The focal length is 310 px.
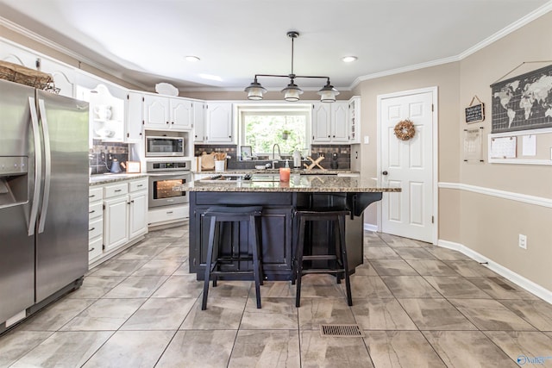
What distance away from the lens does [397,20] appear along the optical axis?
9.29 feet

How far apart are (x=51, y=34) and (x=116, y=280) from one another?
261 cm

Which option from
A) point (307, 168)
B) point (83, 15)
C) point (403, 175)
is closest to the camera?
point (83, 15)

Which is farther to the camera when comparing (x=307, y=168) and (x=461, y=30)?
(x=307, y=168)

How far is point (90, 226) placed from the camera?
3.11 meters

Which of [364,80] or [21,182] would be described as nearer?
[21,182]

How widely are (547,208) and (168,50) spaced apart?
411 centimetres

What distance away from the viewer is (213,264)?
8.35 ft

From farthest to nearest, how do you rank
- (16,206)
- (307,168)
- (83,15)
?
(307,168)
(83,15)
(16,206)

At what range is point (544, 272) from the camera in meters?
2.54

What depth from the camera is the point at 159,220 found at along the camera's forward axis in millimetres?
4691

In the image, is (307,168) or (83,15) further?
(307,168)

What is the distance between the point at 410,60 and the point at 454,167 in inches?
58.4

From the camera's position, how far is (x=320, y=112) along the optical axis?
534cm

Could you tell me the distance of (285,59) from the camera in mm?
3893

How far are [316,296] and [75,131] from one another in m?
2.41

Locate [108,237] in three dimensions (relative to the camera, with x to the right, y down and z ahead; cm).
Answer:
(-188, 60, 343)

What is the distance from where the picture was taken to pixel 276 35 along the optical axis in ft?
10.4

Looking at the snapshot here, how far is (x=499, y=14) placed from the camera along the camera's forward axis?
270cm

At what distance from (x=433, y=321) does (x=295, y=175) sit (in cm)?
257

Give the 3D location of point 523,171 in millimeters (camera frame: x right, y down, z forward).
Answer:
(2247, -109, 2770)

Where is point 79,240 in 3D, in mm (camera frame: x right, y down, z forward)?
(-1676, 479, 2611)

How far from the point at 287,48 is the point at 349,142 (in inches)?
88.0
